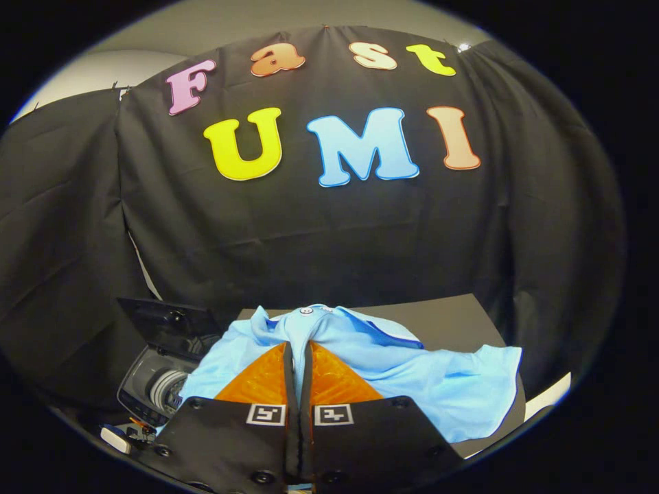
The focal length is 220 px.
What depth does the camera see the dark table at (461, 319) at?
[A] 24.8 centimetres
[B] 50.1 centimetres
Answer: A
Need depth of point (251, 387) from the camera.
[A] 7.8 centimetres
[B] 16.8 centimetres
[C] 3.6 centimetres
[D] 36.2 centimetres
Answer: A
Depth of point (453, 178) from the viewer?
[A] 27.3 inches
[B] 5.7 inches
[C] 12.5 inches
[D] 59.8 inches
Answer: A
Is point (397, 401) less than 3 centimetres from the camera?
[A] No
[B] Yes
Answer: A
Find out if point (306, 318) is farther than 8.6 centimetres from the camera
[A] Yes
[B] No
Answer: A
